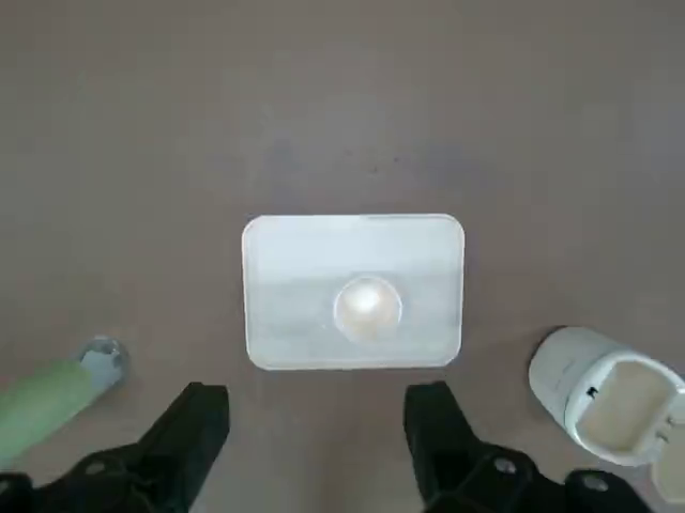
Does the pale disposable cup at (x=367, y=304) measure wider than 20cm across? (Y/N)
N
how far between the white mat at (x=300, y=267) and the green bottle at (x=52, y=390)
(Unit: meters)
Straight line: 0.321m.
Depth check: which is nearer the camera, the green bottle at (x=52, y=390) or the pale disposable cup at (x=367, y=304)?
That would be the green bottle.
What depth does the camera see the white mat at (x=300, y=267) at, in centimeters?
The camera is 57.8cm from the white mat at (x=300, y=267).
